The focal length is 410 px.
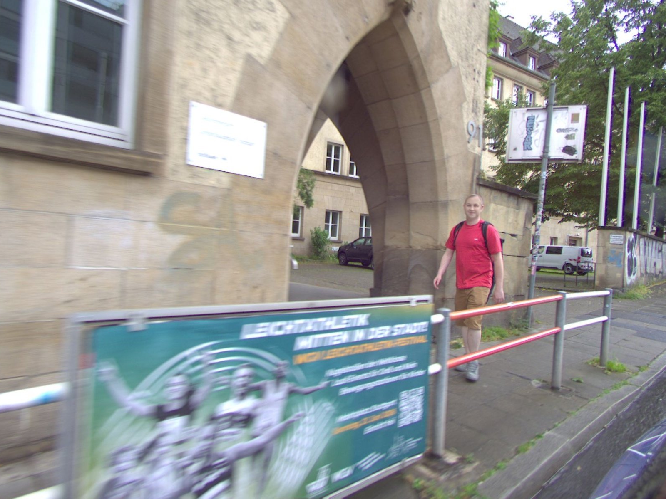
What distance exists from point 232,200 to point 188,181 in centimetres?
38

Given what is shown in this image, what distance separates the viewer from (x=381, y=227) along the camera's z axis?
645 cm

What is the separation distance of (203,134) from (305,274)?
1101cm

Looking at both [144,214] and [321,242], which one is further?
[321,242]

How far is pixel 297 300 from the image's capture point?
17.3 feet

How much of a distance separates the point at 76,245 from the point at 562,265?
104 feet

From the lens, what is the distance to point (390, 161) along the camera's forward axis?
607 cm

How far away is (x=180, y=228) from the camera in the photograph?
294 centimetres

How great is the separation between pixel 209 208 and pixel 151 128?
0.68 m

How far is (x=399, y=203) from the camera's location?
603 centimetres

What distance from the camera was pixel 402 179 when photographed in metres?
6.02

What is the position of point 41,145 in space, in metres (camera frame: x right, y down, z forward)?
(-1.66, -0.57, 2.25)

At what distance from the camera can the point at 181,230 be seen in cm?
294

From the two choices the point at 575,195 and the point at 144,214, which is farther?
the point at 575,195

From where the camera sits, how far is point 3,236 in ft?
7.28

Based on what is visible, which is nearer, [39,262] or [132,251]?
[39,262]

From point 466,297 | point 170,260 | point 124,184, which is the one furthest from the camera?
point 466,297

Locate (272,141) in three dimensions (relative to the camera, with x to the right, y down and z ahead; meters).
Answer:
(-0.52, -0.88, 3.48)

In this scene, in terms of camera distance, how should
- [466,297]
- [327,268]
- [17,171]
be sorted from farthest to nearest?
1. [327,268]
2. [466,297]
3. [17,171]

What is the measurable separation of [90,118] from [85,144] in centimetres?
44

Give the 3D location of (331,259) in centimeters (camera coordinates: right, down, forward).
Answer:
(-13, 51, 2302)

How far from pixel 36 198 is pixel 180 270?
984mm

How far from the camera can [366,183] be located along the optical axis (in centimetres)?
672
